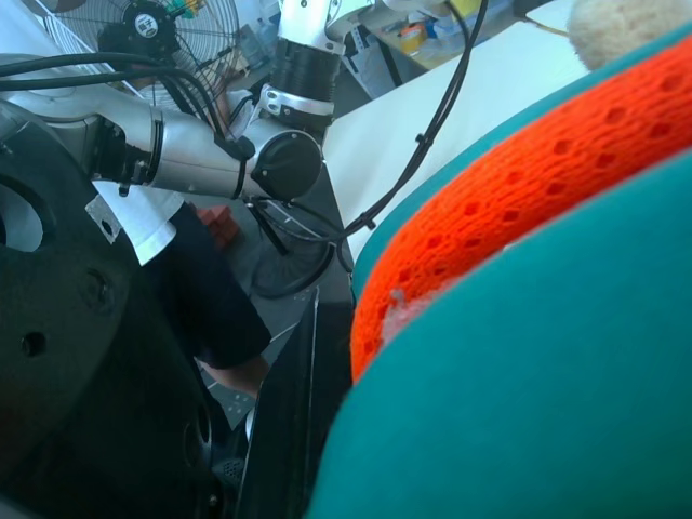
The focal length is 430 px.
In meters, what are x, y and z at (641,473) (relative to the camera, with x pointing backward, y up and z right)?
(-0.045, -0.023, 0.032)

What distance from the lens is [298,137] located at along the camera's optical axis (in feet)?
1.167

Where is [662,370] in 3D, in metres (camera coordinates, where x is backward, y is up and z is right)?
(-0.045, -0.012, 0.034)

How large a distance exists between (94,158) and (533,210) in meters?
0.304

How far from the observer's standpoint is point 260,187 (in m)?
0.364

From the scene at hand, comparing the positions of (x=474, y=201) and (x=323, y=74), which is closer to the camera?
(x=474, y=201)

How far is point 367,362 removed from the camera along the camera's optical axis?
0.220 feet

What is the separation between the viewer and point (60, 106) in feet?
0.860

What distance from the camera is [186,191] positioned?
347mm

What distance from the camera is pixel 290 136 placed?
0.352 m

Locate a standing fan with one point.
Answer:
(177, 31)

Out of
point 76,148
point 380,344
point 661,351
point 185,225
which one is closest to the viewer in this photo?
point 661,351

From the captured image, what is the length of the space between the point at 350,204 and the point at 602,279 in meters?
0.470

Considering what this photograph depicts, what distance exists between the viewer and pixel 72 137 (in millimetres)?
268

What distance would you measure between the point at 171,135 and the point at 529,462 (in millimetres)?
331

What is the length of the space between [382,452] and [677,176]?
4.7 centimetres

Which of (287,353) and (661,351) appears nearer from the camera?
(661,351)

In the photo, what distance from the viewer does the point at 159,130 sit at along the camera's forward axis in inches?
12.39
